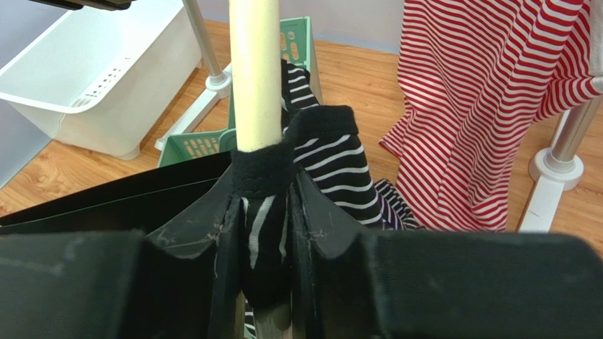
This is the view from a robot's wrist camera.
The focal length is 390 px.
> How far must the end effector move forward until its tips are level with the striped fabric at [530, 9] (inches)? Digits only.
8
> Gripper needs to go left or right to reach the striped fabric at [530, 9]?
right
